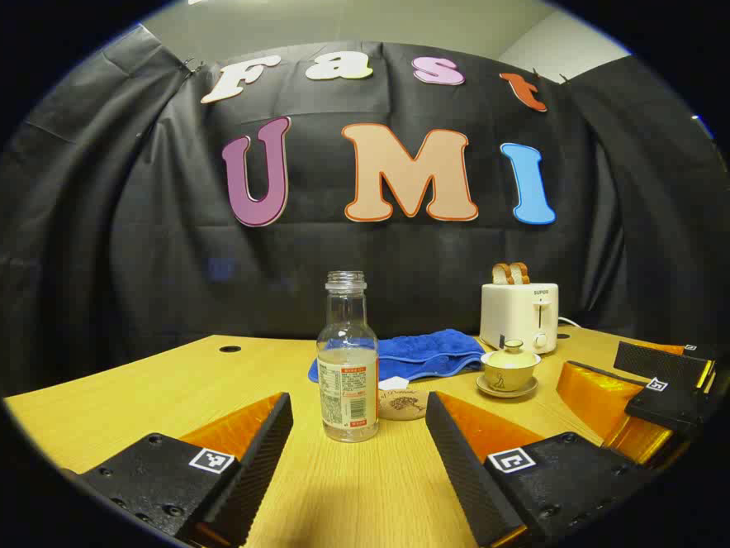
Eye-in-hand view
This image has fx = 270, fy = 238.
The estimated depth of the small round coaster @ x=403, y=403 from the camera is 29.9 centimeters.
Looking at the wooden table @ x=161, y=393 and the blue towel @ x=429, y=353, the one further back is the blue towel.
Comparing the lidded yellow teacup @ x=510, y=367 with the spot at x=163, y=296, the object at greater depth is the spot at x=163, y=296.
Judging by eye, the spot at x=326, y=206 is 62.7 centimeters from the camera.
